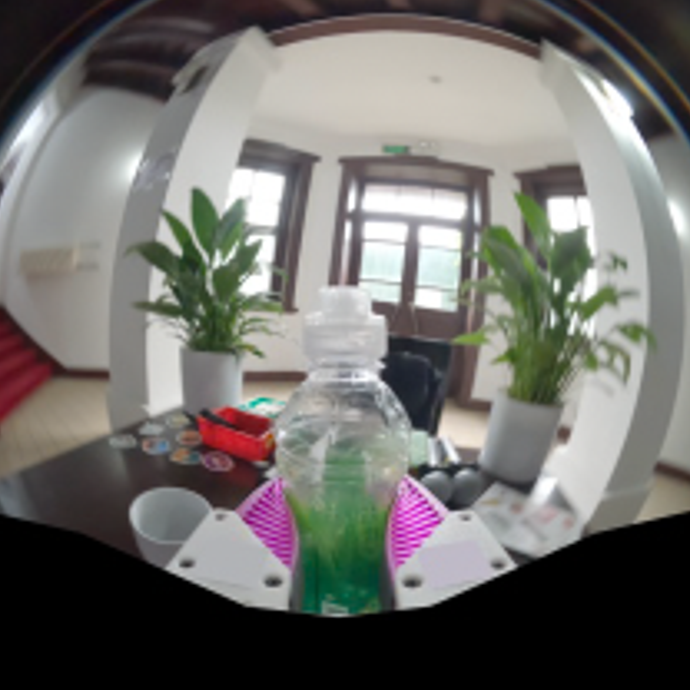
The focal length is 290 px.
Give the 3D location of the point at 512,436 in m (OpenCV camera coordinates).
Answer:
(0.309, 0.165, 0.450)

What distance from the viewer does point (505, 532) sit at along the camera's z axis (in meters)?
0.295

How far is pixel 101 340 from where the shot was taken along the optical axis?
2377mm

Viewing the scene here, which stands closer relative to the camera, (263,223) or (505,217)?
(505,217)

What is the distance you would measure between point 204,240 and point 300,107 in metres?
2.945

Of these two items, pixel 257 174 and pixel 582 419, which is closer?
pixel 582 419

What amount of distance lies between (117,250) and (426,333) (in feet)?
10.613

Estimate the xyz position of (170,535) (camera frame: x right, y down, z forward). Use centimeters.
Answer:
(-18.6, 20.2, 21.4)

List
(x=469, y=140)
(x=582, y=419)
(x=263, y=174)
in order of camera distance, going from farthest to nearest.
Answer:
(x=263, y=174)
(x=469, y=140)
(x=582, y=419)

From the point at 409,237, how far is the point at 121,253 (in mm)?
3095

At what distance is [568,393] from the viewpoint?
7.498 ft

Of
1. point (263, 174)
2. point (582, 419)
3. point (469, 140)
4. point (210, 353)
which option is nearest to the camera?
point (210, 353)

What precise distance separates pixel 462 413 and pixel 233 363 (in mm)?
2935

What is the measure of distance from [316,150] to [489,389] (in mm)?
3658

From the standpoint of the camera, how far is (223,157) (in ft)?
4.271

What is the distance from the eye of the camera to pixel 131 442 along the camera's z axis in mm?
405

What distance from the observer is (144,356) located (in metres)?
1.083

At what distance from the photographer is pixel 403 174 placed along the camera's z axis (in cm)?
314.1

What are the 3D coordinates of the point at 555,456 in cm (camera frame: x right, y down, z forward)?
(110.8, 57.0, 112.3)

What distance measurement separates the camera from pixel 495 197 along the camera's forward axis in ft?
8.925

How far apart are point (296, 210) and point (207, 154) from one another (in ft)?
7.131

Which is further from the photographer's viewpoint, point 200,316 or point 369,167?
point 369,167

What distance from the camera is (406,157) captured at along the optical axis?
291.4 cm
